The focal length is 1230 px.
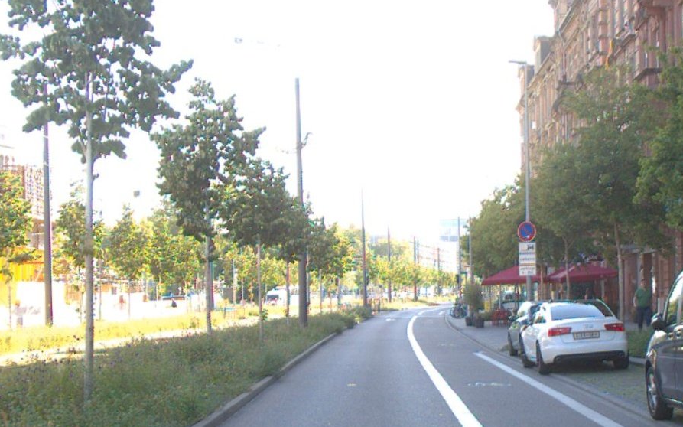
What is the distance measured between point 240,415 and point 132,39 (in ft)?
14.9

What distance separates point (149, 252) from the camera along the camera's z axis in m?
64.7

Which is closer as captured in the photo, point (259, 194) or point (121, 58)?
point (121, 58)

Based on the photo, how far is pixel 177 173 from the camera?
23986mm

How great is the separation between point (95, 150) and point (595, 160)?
20.5 metres

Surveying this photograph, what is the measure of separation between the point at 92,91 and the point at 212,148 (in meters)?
9.81

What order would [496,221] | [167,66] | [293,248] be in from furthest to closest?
[496,221], [293,248], [167,66]

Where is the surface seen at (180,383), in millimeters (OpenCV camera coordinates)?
(-1956, 1979, 15044)

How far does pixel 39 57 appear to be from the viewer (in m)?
14.1

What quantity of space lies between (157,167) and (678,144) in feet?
33.8

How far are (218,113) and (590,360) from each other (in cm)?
928

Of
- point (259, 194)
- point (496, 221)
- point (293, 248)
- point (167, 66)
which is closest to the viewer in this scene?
point (167, 66)

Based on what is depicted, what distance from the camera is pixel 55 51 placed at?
1371 centimetres

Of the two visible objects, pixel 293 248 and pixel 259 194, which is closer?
pixel 259 194

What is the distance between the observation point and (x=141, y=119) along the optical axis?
14.6m

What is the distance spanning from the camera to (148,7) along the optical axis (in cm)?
1524

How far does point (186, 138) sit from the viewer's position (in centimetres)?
2387

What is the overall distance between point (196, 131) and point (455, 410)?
980 centimetres

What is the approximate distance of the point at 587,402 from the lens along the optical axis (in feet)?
55.1

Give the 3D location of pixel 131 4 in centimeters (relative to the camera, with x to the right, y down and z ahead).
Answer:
(-246, -232, 1486)

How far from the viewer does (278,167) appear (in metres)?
34.3

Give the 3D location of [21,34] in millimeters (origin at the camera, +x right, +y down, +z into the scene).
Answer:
(-3650, -1948, 14510)

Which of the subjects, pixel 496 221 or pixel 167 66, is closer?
pixel 167 66
